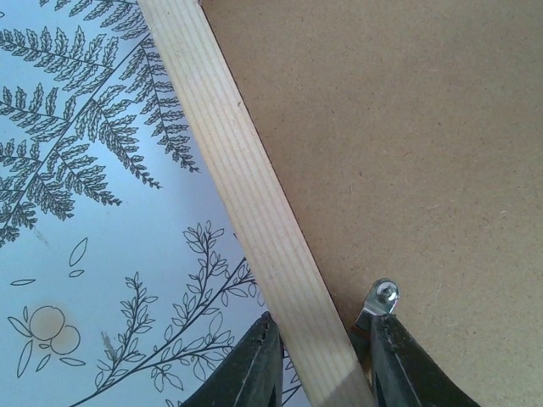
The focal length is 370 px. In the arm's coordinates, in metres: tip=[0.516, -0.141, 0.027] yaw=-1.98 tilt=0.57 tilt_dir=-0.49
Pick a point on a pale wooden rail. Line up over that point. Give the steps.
Pale wooden rail: at (238, 170)
Where the gripper would land: (325, 335)
Gap right in the image ≈ -0.022 m
Gap up in the image ≈ 0.044 m
Image right, in the arm's axes = (cos(yaw), sin(yaw)) = (cos(-1.98), sin(-1.98)) = (-0.398, -0.917)
Image up, in the arm's axes = (-sin(yaw), cos(yaw)) = (0.917, -0.398)
Move = gap right * image right + gap up * image up = -0.022 * (-0.398, -0.917) + 0.044 * (0.917, -0.398) = (0.049, 0.003) m
Target = tip + move = (0.516, -0.141) + (0.049, 0.003) = (0.565, -0.138) m
Length of the move = sqrt(0.049^2 + 0.003^2) = 0.049 m
Lined up before moving (within 0.02 m)? 0.049 >= 0.02, so no
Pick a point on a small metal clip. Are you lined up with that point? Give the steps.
Small metal clip: at (384, 293)
Where the gripper would land: (325, 335)
Gap right in the image ≈ 0.019 m
Gap up in the image ≈ 0.009 m
Image right, in the arm's axes = (cos(yaw), sin(yaw)) = (cos(-1.98), sin(-1.98)) = (-0.398, -0.917)
Image up, in the arm's axes = (-sin(yaw), cos(yaw)) = (0.917, -0.398)
Move = gap right * image right + gap up * image up = 0.019 * (-0.398, -0.917) + 0.009 * (0.917, -0.398) = (0.001, -0.021) m
Target = tip + move = (0.516, -0.141) + (0.001, -0.021) = (0.517, -0.162) m
Length of the move = sqrt(0.001^2 + (-0.021)^2) = 0.021 m
Lined up (within 0.02 m)? 0.021 >= 0.02, so no
